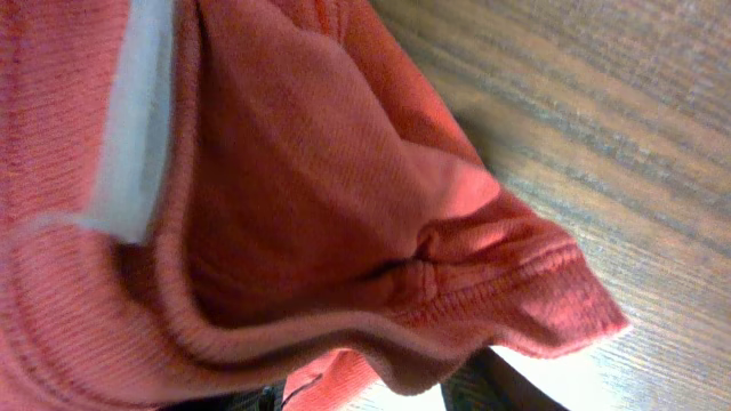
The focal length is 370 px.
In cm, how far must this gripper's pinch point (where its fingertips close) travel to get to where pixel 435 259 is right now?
2.8

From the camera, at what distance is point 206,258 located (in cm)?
9.5

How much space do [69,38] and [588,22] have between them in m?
0.123

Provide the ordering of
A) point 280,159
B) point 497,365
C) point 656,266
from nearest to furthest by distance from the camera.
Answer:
1. point 497,365
2. point 280,159
3. point 656,266

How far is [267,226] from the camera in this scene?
9.5 cm

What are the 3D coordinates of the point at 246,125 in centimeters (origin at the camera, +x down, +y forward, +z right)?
(-1.9, 9.0, -2.8)

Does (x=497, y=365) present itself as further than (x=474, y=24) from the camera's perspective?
No

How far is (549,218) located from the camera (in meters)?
0.108

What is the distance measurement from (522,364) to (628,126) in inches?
3.12

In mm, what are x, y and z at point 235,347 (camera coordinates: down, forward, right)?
(29, 76, -26)

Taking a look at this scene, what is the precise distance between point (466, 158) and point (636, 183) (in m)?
0.053

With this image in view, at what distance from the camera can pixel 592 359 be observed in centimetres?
12.0

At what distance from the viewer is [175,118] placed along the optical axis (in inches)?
3.46

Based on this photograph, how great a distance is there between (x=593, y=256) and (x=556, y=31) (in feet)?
0.215

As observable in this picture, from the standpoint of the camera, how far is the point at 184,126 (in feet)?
0.291

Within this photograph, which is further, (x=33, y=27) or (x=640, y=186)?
(x=640, y=186)

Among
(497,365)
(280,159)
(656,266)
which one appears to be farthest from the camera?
(656,266)

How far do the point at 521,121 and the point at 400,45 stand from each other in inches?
1.53

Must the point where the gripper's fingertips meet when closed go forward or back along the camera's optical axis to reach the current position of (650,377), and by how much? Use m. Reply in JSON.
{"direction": "forward", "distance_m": 0.027}

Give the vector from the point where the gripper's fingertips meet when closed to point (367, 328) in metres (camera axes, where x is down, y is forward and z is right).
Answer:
(-0.007, -0.011, 0.001)

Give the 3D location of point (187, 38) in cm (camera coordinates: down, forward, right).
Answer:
(-3.9, 8.6, -4.1)

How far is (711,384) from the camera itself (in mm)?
123

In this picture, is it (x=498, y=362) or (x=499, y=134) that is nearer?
(x=498, y=362)

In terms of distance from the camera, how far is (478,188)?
9.7cm

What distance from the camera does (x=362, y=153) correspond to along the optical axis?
90 millimetres

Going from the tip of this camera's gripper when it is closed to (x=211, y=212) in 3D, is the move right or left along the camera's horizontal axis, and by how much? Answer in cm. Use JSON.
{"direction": "left", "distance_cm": 3.8}

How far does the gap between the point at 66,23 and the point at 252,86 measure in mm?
40
